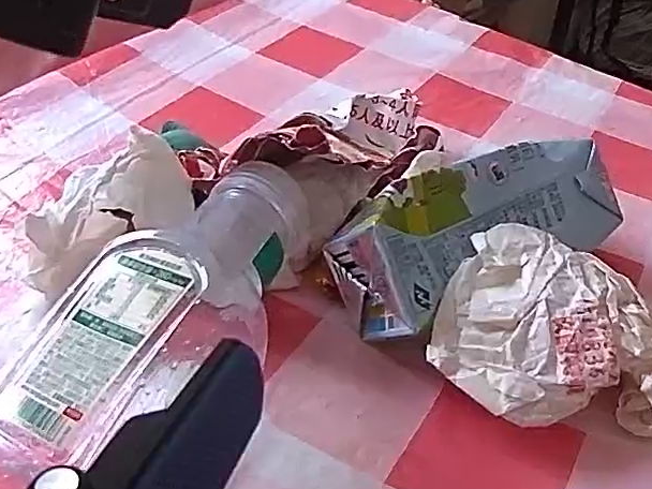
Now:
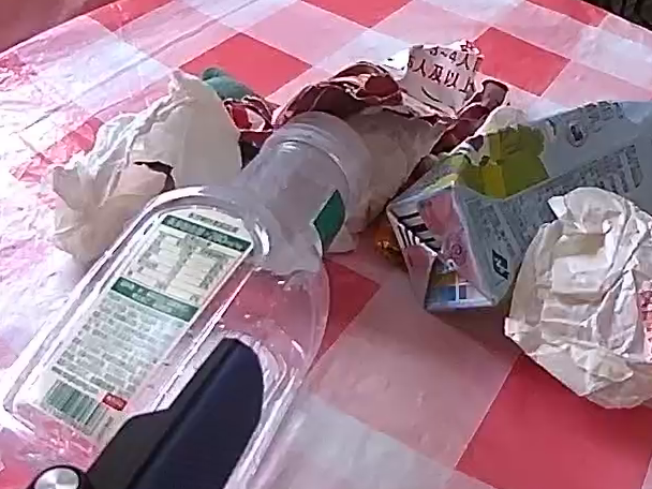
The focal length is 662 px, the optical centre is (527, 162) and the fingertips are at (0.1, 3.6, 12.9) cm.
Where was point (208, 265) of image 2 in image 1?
[155, 298]
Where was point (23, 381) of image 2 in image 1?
out of view
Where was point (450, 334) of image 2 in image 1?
[383, 360]
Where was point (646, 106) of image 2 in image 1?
[568, 145]
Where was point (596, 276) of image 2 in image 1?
[512, 305]
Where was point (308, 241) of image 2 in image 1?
[248, 278]
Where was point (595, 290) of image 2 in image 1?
[510, 318]
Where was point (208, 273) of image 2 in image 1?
[154, 306]
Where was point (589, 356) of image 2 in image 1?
[503, 378]
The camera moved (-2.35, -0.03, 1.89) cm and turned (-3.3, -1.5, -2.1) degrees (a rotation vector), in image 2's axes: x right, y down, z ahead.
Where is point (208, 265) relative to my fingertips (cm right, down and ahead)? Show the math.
In image 1: (155, 298)
Lens distortion: too large to triangulate
Estimated depth ≈ 15.2 cm
Right of the camera ≈ -8.0 cm
Down from the camera ≈ 2.6 cm
Offset = (right, down, depth) − fingertips = (-8.0, 2.6, 15.2) − (0.1, 3.6, 12.9) = (-8.1, -1.0, 2.3) cm
Between the fingers? no
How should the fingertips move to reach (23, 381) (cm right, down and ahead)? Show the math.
In image 1: out of view, so can't triangulate
Estimated depth ≈ 11.3 cm
Right of the camera ≈ -11.6 cm
Down from the camera ≈ 5.0 cm
Offset = (right, down, depth) − fingertips = (-11.6, 5.0, 11.3) − (0.1, 3.6, 12.9) = (-11.7, 1.4, -1.6) cm
Between the fingers? no
